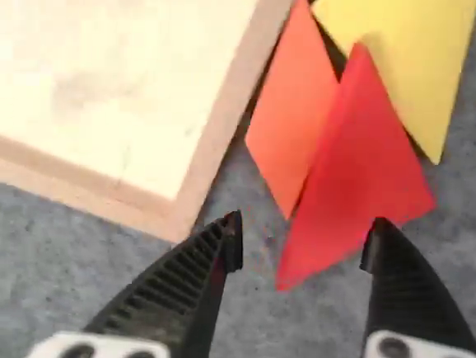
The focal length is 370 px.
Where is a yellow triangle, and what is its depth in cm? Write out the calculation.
Position in the image: (411, 41)
Opposite edges: (326, 32), (462, 66)
Size in the image = sqrt((462 - 326)**2 + (66 - 32)**2) = 140 px
True size ~ 4.4 cm
Depth = focal length * true size / size in the image = 370 * 4.4 / 140 = 11.6 cm
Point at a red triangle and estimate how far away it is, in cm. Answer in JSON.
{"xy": [361, 173], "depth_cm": 12.6}
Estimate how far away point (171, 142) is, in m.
0.127
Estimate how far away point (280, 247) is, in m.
0.148
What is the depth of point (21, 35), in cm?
11.6
